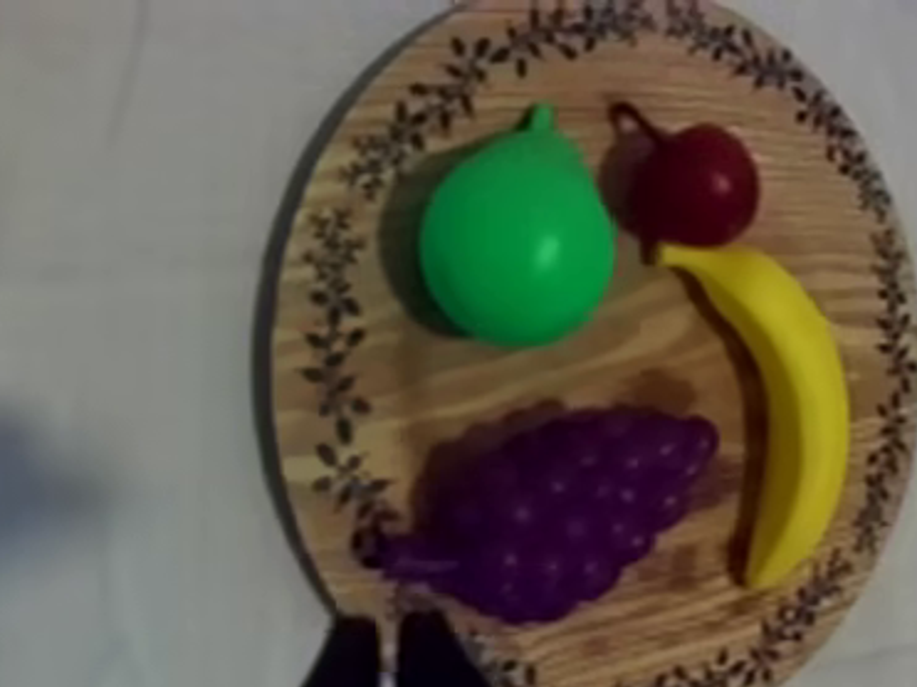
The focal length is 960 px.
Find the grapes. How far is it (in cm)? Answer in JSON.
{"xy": [559, 507], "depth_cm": 33.3}
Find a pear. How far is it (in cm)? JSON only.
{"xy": [517, 243], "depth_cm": 31.3}
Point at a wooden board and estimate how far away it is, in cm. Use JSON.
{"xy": [688, 606], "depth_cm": 40.6}
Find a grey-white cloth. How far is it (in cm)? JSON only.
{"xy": [40, 297], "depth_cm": 31.7}
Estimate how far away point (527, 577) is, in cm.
33.5
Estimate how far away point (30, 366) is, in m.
0.318
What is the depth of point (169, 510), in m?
0.337
